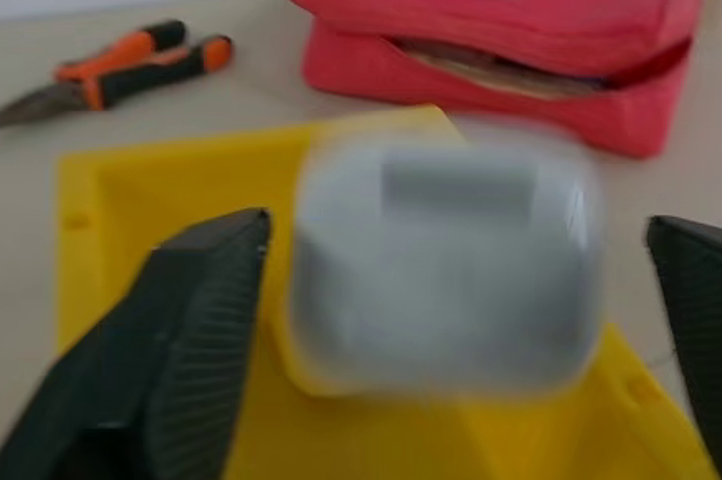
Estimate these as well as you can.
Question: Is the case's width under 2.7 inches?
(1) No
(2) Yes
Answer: (2) Yes

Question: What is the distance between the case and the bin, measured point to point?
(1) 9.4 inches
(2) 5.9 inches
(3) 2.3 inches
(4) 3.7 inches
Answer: (2) 5.9 inches

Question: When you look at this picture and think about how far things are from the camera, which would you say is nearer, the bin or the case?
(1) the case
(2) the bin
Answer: (1) the case

